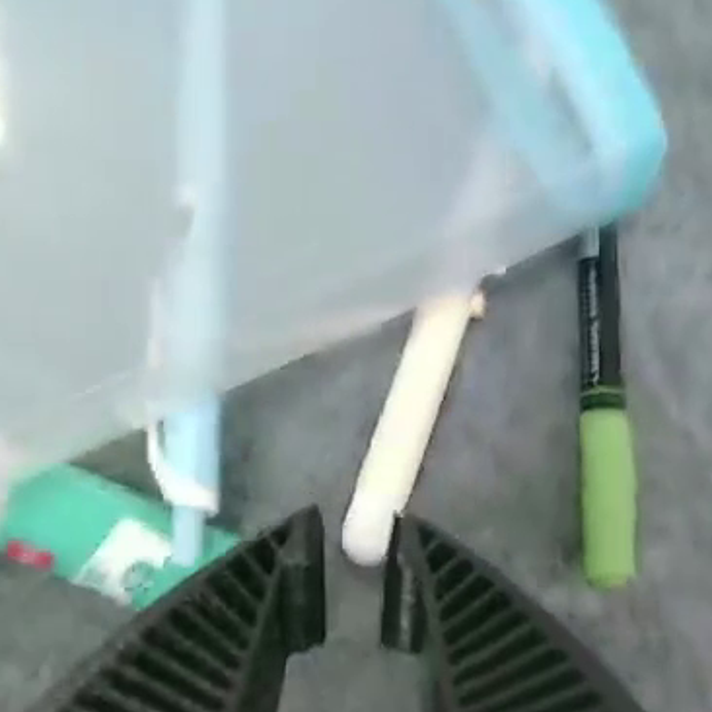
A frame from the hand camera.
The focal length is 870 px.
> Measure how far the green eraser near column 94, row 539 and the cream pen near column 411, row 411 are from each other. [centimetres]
7.2
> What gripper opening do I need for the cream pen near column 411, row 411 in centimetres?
1.2
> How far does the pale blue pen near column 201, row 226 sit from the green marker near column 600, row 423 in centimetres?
10.3
